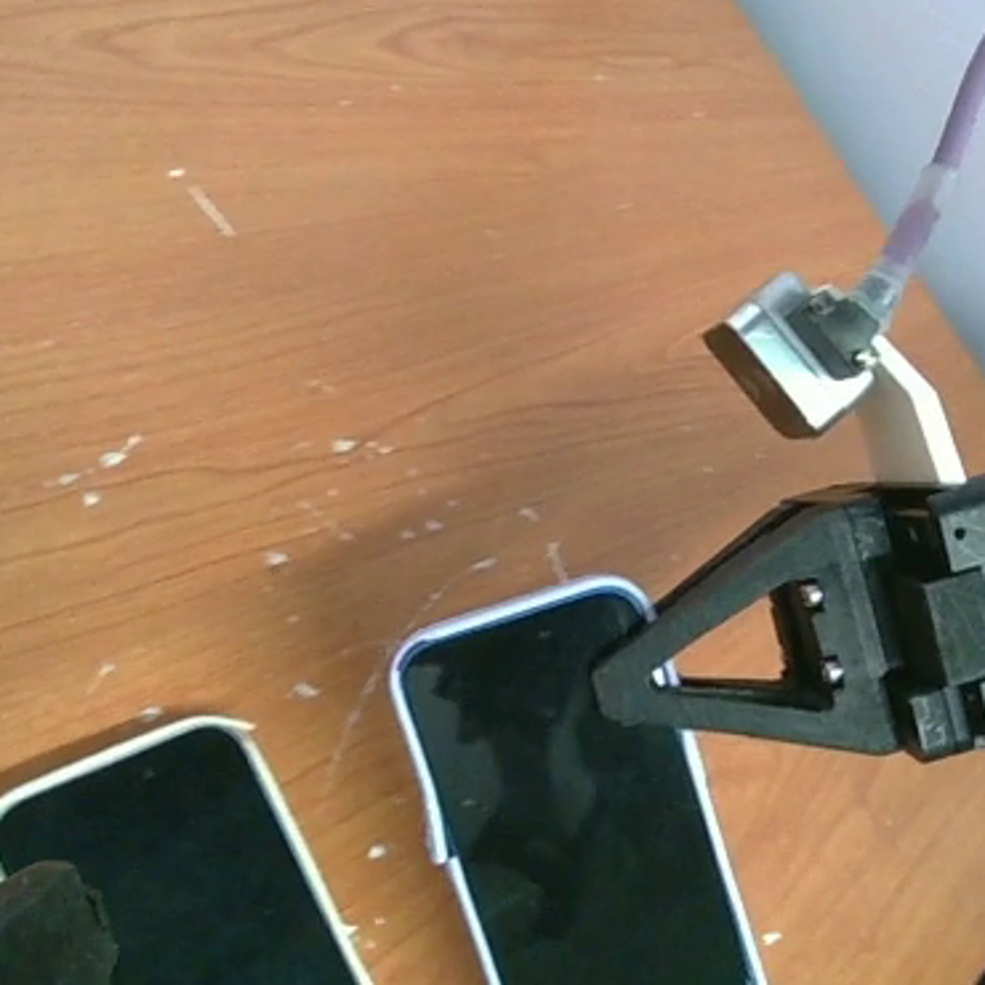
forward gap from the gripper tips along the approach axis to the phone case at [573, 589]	18 cm
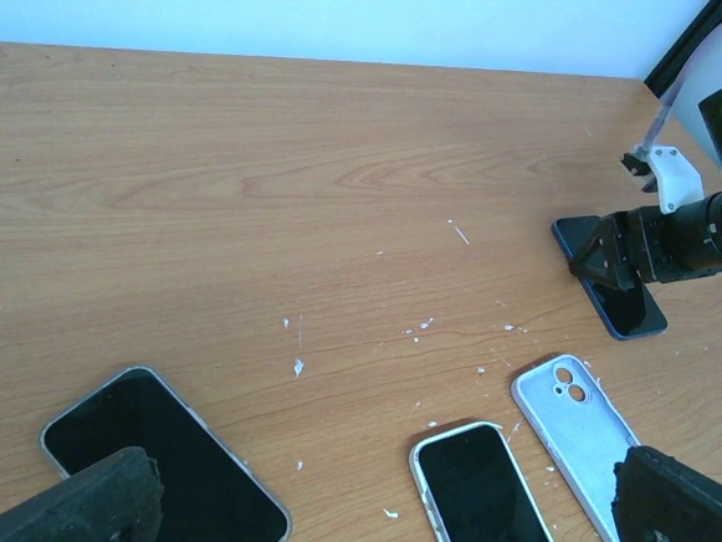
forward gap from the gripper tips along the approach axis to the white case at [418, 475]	18 cm
